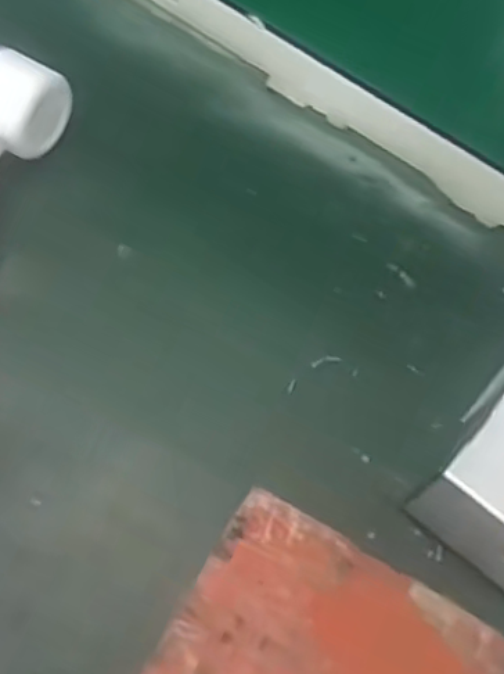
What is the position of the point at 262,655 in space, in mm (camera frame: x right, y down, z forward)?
(4, 145, 373)

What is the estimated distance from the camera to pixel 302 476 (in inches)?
17.83

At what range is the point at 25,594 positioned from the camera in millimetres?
417

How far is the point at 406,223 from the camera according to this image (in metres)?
0.521

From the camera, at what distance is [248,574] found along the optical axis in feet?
1.268

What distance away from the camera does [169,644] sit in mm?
374

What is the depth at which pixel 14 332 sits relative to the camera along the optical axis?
0.471 meters

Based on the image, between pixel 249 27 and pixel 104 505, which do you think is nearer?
pixel 104 505

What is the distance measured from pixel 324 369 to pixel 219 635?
168 millimetres

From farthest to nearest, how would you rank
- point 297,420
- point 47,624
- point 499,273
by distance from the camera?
point 499,273 > point 297,420 > point 47,624

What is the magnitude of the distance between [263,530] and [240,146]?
0.844 feet

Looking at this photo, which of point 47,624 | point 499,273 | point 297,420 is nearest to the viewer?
point 47,624

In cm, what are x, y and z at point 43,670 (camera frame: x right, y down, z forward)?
(-10.7, 17.0, 40.4)

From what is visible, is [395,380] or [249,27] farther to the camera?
[249,27]

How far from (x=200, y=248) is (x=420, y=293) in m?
0.138

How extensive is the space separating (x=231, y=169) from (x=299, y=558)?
0.837ft

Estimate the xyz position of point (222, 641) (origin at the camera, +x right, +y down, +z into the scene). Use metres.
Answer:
(-0.014, 0.140, 0.374)

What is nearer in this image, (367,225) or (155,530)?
(155,530)

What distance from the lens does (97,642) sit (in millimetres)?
414

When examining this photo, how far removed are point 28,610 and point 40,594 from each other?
1.0 cm

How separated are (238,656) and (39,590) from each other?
11.6cm

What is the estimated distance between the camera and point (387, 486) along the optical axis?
1.487ft

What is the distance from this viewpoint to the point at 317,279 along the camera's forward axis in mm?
501
